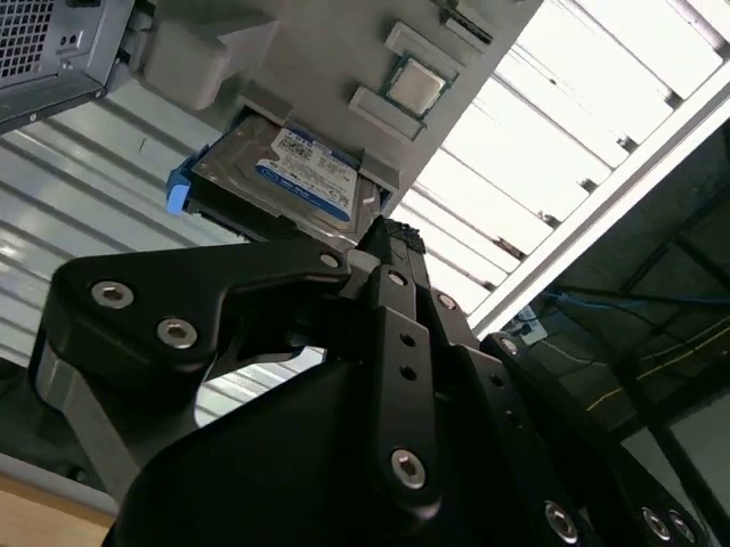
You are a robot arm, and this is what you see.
Range to the surface at (449,139)? Tell me briefly.
About 34.9 cm from the camera.
what is distance of the disk near (291,171) to the camera
Answer in a sentence.
The camera is 26.3 cm from the disk near (291,171).
I want the one farther from the camera, the surface at (403,414) or the surface at (486,173). Answer in a sentence.
I think the surface at (486,173).
the depth at the surface at (710,345)? Tell me briefly.
About 144.5 cm from the camera.
how far away is the surface at (95,302) from the camera in this shot
Answer in a sentence.
The depth is 7.0 cm.
The surface at (96,202) further away than the surface at (59,89)? Answer yes or no.
Yes
Distance between the surface at (96,202) and the disk near (291,171) please
Tell me briefly.
roughly 23.0 cm
